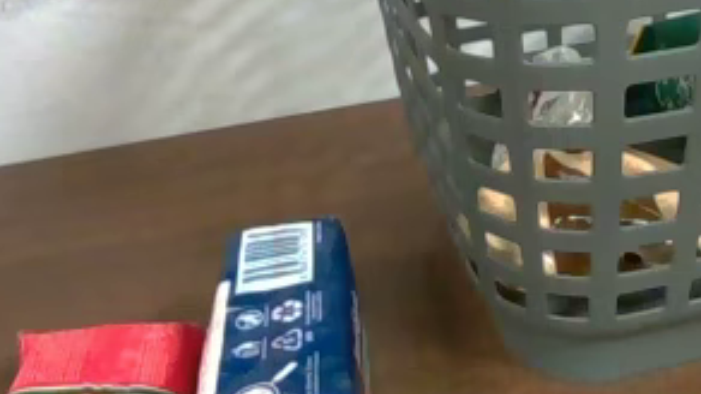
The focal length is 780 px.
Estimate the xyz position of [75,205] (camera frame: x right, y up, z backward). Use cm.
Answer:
(-18.4, -0.5, -54.8)

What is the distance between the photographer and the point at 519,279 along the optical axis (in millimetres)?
305

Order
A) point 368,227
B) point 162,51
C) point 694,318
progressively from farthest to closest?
point 162,51
point 368,227
point 694,318

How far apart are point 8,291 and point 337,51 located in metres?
0.28

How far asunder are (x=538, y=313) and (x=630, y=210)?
0.188 feet

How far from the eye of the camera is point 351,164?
0.54 m

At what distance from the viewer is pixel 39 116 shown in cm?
60.3

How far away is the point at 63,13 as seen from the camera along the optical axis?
0.56 metres

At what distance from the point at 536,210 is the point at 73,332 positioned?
21.1cm

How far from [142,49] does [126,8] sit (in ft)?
0.10

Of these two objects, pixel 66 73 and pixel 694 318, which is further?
pixel 66 73

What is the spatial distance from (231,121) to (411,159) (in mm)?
164

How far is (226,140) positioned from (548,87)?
1.294 ft

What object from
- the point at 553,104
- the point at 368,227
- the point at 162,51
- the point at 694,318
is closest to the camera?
the point at 553,104

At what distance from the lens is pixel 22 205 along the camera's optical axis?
0.56 m

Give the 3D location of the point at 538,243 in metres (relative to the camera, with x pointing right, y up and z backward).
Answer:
(0.071, -0.017, -0.286)

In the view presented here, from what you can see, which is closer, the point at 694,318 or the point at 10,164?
the point at 694,318

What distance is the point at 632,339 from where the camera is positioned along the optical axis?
1.046 ft

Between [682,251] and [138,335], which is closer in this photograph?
[682,251]

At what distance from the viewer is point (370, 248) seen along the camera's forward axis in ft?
1.48

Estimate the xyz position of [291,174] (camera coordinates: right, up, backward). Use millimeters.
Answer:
(-38, 16, -542)

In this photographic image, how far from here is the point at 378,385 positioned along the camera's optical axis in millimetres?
355

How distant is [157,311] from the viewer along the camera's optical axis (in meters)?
0.43
